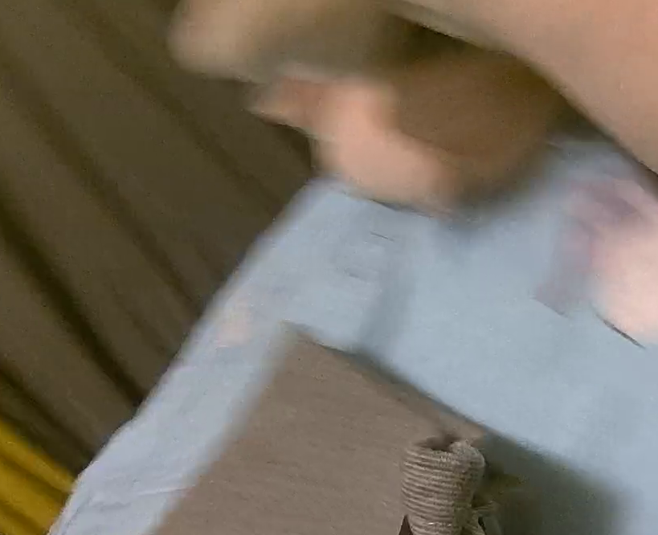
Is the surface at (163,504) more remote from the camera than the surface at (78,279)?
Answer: No.
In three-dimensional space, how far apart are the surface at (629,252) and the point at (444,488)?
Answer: Approximately 0.189 m.
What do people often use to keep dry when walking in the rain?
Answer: An umbrella or raincoat
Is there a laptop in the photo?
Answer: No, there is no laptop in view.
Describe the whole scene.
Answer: A light blue cloth covers a surface, with a grey-brown piece of fabric that has a ribbed part lying on it. Blurry skin-toned shapes that look like a hand or arm are at the top, with another pinkish shape at the right edge. Dark brown folded fabric hangs on the left, with a bit of yellow in the lower corner.
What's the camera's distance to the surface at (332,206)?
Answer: It's about 0.558 m away.
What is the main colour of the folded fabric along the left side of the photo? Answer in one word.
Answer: Brown
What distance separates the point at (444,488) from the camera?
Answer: Close to 0.105 m.
